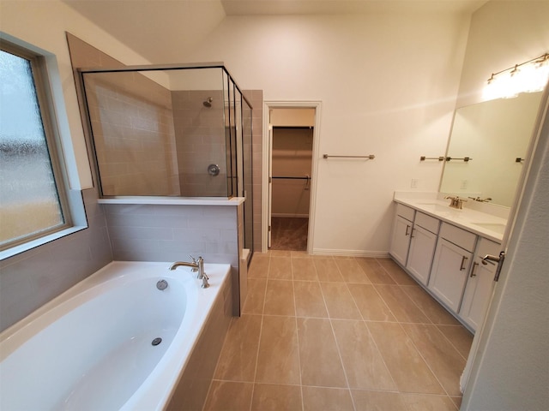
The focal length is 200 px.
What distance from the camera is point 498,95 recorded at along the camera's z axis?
1.94m

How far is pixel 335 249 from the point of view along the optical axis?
2.85 meters

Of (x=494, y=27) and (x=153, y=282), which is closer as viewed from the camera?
(x=153, y=282)

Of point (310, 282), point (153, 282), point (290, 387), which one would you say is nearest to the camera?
point (290, 387)

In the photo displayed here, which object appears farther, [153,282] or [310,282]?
[310,282]

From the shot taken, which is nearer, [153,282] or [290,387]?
[290,387]

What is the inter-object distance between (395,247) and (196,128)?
9.75ft

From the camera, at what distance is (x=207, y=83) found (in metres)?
1.91

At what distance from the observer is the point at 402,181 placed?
2596 mm

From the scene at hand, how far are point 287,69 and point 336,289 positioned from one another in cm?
260

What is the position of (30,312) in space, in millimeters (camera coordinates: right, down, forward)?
(-1317, 576, 1073)

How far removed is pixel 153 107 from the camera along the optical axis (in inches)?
85.5

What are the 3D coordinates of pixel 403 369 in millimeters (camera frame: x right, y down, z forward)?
(864, 1099, 1331)

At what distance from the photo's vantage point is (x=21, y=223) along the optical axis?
3.71 feet

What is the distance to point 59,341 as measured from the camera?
1095 mm

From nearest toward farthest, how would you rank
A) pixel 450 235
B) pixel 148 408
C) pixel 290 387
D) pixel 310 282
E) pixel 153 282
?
pixel 148 408, pixel 290 387, pixel 153 282, pixel 450 235, pixel 310 282

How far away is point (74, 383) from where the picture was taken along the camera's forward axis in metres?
1.11

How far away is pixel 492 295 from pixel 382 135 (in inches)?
81.4

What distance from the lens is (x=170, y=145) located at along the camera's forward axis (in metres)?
2.40

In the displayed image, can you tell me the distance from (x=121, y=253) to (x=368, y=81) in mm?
3128

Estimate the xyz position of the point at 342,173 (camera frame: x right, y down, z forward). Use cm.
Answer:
(90, -42, 262)

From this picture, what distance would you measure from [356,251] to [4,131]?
331 centimetres

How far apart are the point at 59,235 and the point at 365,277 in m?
2.74
